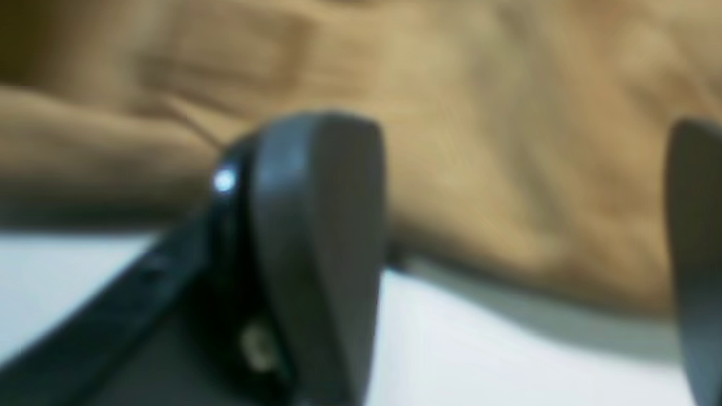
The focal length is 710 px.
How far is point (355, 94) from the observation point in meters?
0.19

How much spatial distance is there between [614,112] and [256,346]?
0.354 ft

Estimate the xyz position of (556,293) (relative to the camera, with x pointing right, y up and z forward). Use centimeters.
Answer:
(4.7, -2.2, 16.5)

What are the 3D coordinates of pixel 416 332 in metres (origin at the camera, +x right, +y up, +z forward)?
(0.014, -0.031, 0.174)

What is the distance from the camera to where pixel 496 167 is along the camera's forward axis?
0.17 m

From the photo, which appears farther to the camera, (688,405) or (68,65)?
(68,65)

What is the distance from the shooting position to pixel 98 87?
0.685ft

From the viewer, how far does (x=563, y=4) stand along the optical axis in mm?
168

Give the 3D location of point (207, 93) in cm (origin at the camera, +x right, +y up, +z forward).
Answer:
(-3.7, 2.8, 19.8)

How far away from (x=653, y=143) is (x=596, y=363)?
0.05 m

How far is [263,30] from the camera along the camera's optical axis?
198 mm

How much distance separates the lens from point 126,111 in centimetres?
20.2

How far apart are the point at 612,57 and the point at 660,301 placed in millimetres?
59

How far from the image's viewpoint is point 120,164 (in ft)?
0.64

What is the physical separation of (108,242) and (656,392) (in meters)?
0.14

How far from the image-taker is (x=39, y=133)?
0.20 m

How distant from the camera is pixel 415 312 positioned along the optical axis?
0.574 ft

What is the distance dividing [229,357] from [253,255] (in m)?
0.01
